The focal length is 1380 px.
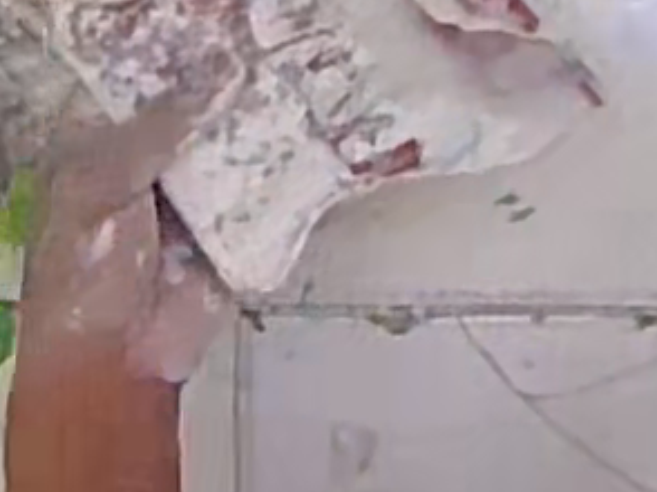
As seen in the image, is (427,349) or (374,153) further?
(427,349)

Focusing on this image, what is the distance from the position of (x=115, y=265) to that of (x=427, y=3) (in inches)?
5.29

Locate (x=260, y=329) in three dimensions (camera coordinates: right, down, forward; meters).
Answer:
(-0.030, 0.037, 0.603)

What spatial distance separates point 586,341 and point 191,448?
17.9 centimetres

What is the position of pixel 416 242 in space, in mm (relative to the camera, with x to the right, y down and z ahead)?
(38, -1, 605)

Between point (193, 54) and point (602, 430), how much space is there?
25.8 cm

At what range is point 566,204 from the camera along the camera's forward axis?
606 mm

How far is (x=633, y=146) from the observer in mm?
605

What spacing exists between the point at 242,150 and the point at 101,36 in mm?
70

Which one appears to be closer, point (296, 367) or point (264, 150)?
point (264, 150)

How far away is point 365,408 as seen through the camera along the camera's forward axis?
60.6 cm

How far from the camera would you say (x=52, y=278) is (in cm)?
44.2

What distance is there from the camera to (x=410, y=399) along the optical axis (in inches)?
23.90

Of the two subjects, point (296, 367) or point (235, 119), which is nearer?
point (235, 119)

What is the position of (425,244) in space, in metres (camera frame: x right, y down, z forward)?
(0.042, 0.000, 0.605)

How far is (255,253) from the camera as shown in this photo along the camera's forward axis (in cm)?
46.2

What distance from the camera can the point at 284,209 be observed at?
0.46 meters

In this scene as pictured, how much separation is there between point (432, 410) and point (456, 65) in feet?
0.67

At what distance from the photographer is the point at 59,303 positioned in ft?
1.46

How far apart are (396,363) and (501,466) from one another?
6.4cm

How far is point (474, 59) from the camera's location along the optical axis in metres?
0.45
